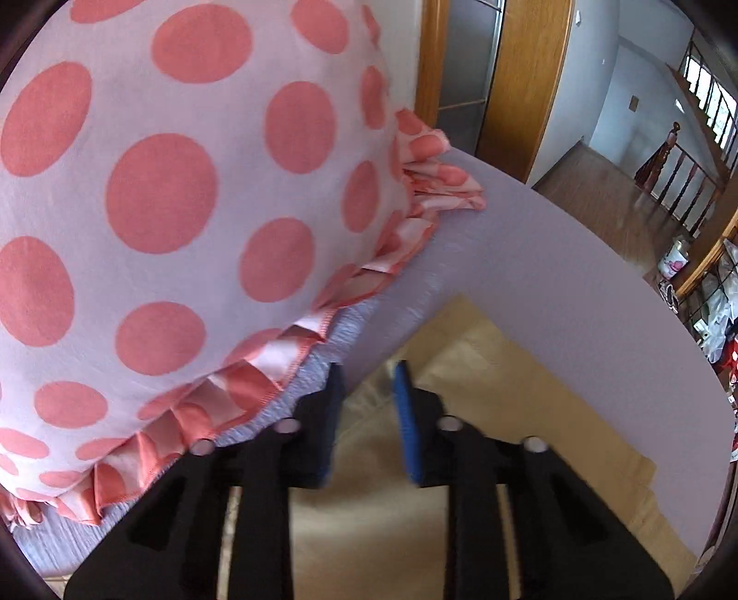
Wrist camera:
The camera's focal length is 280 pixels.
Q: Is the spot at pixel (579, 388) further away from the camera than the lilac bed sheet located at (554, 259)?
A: No.
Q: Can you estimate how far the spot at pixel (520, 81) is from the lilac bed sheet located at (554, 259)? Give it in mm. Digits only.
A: 1270
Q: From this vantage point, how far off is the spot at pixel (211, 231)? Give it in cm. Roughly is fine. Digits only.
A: 6
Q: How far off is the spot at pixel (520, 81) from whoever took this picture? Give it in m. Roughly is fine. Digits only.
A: 0.85
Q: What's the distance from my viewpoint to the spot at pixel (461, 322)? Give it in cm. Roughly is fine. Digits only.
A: 14
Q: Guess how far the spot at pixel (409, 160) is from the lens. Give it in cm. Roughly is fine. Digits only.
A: 20
